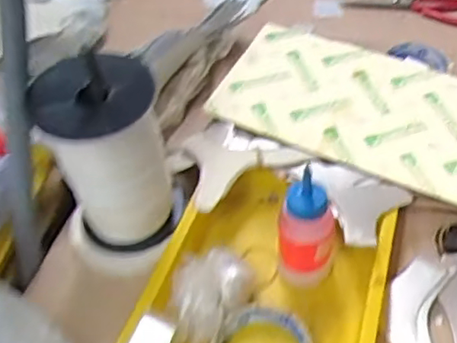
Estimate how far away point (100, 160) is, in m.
0.465
